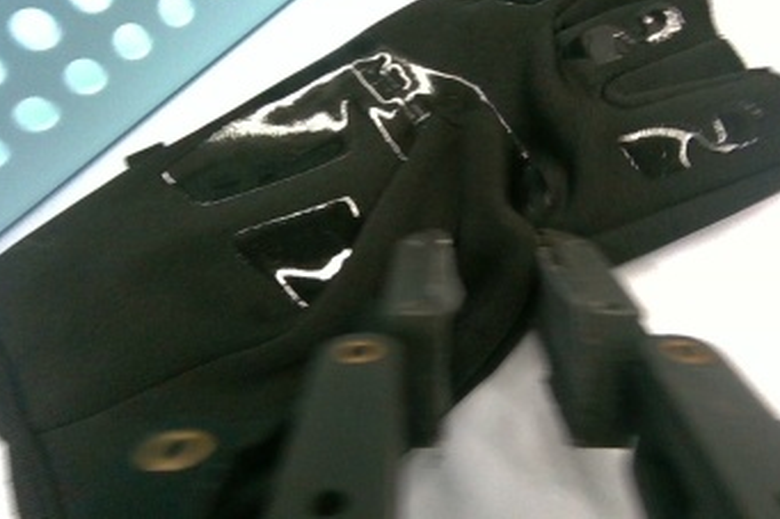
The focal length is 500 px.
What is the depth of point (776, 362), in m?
0.109
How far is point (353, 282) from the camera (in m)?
0.099
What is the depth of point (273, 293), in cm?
10.0
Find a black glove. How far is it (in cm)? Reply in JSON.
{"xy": [547, 101], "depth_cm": 11.8}
